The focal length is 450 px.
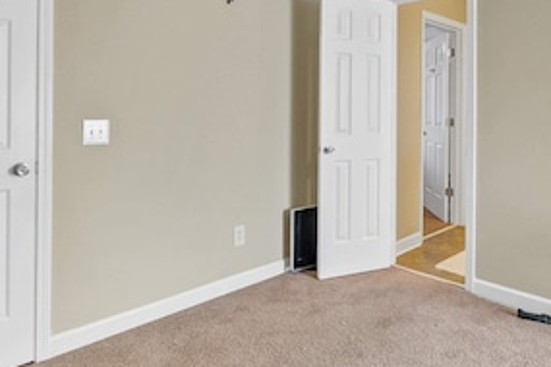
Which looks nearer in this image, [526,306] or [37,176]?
[37,176]

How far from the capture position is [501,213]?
2.88 m

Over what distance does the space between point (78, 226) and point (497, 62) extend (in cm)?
264

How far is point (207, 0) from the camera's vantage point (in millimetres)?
2778

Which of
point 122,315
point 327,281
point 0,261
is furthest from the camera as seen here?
point 327,281

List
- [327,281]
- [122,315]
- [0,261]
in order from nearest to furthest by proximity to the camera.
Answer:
[0,261], [122,315], [327,281]

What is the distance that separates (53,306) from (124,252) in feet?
1.33

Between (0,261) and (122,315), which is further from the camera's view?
(122,315)

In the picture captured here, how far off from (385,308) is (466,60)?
170 centimetres

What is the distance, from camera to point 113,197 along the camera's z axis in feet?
8.49

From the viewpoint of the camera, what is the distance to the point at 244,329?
271 centimetres

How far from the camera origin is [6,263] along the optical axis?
2.29m

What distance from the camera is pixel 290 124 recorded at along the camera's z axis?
344 cm

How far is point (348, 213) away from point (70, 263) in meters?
1.88

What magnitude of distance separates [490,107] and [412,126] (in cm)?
125

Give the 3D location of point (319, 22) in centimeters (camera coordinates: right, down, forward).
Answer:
(35, -125, 330)

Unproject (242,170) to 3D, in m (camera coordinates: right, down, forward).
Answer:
(-0.21, -0.12, 3.20)

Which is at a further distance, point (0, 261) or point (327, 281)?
point (327, 281)

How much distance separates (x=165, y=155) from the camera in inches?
109

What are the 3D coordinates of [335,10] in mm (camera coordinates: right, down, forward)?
(452, -1286, 3150)

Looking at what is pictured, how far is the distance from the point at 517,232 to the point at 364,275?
1.15 meters

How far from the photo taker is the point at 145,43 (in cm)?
256

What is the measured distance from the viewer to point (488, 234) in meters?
2.96
